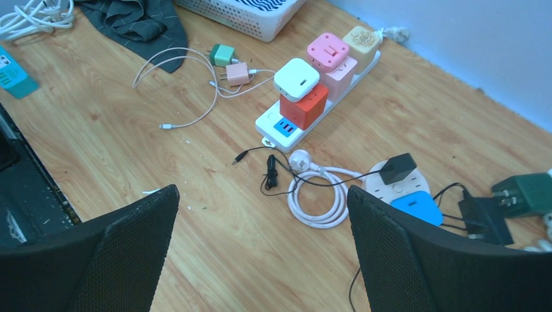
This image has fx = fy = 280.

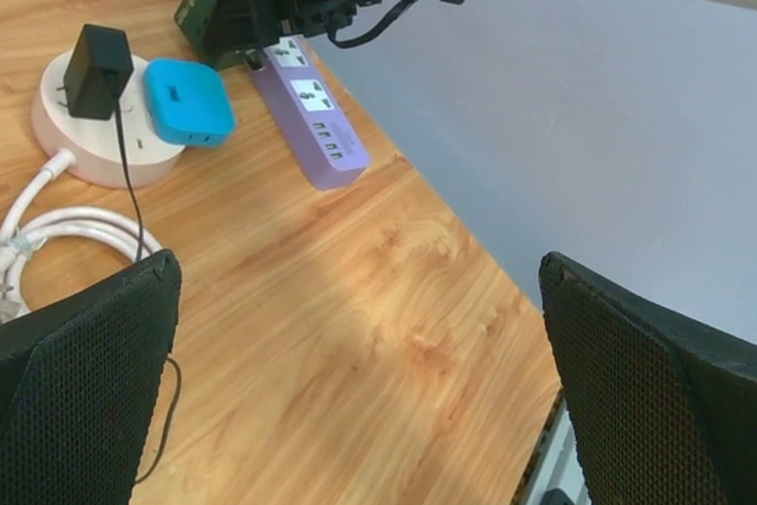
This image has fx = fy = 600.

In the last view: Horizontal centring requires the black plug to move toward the right.
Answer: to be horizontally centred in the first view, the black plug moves left.
